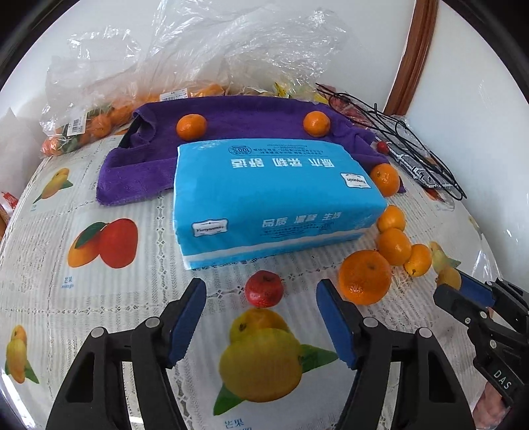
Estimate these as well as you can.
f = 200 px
If the large orange seen at (365, 276) is dragged toward the blue tissue pack, which side of the large orange seen at (365, 276) leads, left or right?
Answer:
left
Would turning the camera to the left make the large orange seen at (365, 276) drift toward the edge of the frame?
Answer:
yes
